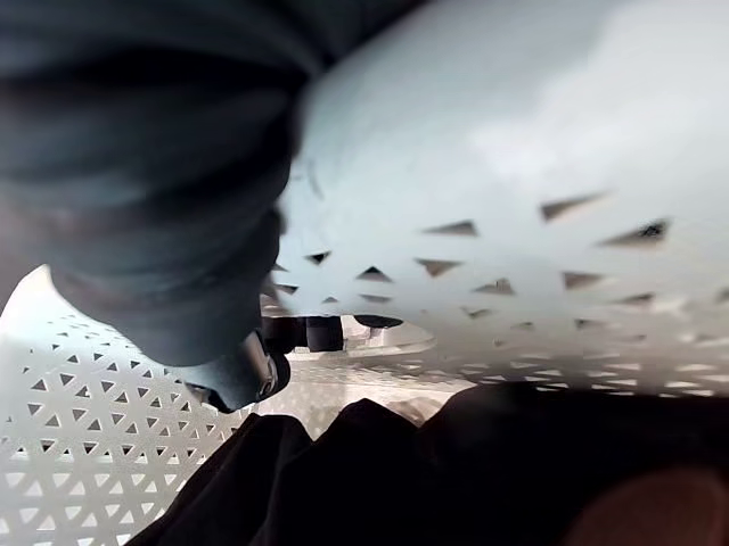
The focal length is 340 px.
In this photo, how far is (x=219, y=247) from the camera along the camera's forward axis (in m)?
0.055

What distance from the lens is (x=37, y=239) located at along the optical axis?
4.8 centimetres

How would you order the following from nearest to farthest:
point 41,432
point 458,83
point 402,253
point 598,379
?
1. point 458,83
2. point 402,253
3. point 598,379
4. point 41,432

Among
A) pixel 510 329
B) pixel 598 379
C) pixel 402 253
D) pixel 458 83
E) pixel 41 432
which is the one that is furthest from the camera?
pixel 41 432

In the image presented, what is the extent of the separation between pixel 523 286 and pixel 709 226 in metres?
0.027

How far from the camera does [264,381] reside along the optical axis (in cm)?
9.0

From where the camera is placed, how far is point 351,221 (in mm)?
63

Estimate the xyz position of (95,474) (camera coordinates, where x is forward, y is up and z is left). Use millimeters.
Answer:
(171, -93, 128)

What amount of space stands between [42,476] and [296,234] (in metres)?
0.191

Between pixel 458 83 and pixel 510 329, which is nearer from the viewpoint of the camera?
pixel 458 83

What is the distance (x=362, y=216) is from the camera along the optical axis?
0.061m

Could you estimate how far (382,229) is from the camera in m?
0.062

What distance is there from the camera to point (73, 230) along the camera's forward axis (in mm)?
47

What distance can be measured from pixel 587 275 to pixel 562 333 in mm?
29

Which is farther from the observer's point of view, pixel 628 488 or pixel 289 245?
pixel 628 488

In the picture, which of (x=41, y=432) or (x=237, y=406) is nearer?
(x=237, y=406)

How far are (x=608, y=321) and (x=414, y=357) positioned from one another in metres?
0.077

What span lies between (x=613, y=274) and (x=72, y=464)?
228 mm

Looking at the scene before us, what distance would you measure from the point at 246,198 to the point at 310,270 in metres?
0.031

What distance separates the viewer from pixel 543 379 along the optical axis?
127 mm

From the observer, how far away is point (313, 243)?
0.071 m

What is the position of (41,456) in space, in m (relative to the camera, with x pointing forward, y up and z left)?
(0.162, -0.081, 0.148)

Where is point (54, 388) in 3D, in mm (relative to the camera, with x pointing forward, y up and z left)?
(164, -49, 143)
